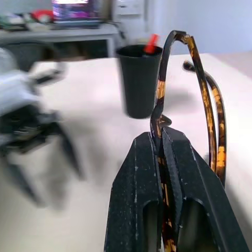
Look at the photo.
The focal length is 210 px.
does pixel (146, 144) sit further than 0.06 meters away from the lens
yes
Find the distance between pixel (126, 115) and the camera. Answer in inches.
15.8 inches
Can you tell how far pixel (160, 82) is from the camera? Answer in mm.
102 millimeters
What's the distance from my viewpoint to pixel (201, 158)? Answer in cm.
7.0 centimeters
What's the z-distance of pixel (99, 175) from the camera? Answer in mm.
277 millimeters
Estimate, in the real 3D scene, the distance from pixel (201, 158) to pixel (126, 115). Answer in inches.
13.1 inches
